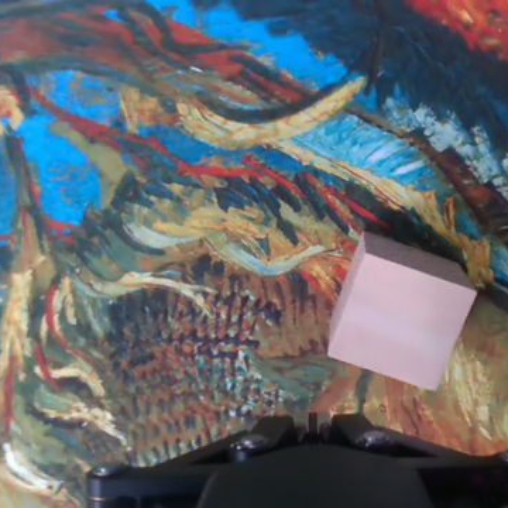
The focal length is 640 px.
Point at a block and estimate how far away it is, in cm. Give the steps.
Location: (407, 297)
Edge pixels: (380, 373), (422, 251)
Size in the image = √((422 − 380)² + (373 − 251)²) = 129 px
Real size ≈ 7.0 cm
Depth = focal length × real size / size in the image = 640 × 7.0 / 129 = 34.7 cm
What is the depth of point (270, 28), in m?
0.343
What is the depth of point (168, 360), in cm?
39.0
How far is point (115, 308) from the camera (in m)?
0.384
